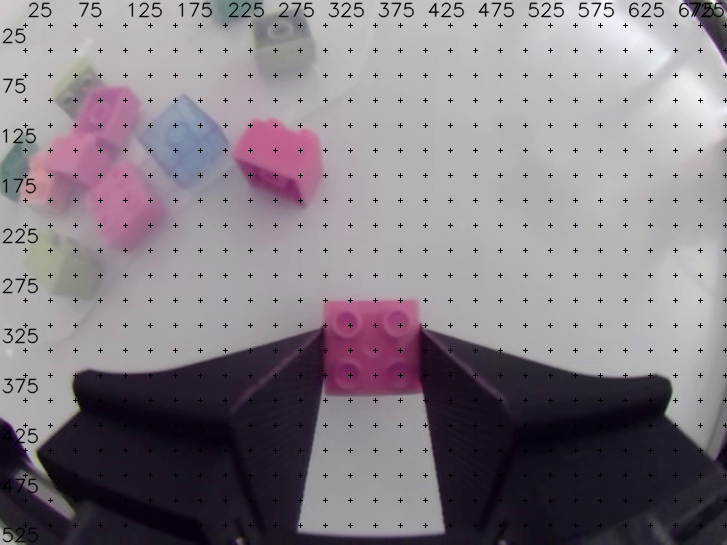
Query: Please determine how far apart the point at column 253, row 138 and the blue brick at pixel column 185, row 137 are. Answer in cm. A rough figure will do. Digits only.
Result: 4
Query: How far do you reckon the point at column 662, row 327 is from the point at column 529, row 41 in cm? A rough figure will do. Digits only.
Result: 21
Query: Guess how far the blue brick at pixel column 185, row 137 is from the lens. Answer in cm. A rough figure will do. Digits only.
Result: 13
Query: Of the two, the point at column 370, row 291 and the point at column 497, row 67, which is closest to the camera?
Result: point at column 370, row 291
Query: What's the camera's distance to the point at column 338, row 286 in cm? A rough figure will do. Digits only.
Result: 15
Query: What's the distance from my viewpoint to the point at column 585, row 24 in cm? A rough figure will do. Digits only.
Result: 19
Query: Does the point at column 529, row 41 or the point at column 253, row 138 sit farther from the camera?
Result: point at column 529, row 41
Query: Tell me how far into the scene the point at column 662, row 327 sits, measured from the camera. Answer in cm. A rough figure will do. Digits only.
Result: 15
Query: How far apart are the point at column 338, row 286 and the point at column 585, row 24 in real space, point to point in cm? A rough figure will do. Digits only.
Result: 30
